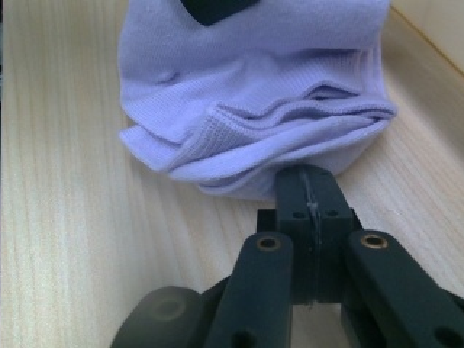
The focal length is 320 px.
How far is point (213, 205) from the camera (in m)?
0.118
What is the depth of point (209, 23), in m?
0.090
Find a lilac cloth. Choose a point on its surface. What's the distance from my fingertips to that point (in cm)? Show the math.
Where the fingertips would meet: at (298, 192), depth ≈ 11.2 cm
Lilac cloth: at (254, 97), depth ≈ 9.6 cm
Forward = object depth - fingertip depth = 9.6 - 11.2 = -1.6 cm
Right of the fingertips ≈ -1.5 cm
Down from the fingertips ≈ -3.0 cm
Total distance = √(forward² + right² + down²) = √((-1.6)² + (-1.5)² + (-3.0)²) = 3.7 cm
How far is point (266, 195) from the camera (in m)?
0.097
